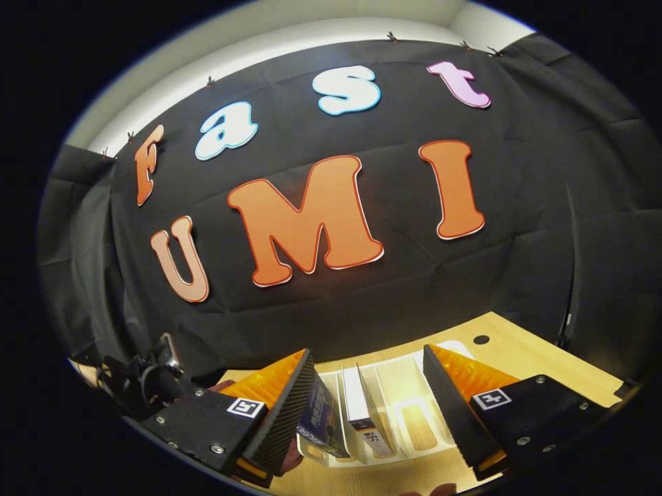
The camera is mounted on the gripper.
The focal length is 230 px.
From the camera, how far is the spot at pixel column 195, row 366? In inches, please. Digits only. 26.0
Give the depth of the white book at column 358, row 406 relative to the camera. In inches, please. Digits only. 9.0
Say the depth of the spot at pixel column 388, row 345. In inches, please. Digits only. 26.1
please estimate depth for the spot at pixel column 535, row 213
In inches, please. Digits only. 18.9
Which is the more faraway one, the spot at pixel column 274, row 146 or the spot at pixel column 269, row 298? spot at pixel column 269, row 298
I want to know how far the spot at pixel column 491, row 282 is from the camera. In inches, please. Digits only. 22.5
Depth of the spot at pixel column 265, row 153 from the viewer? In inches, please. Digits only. 19.9
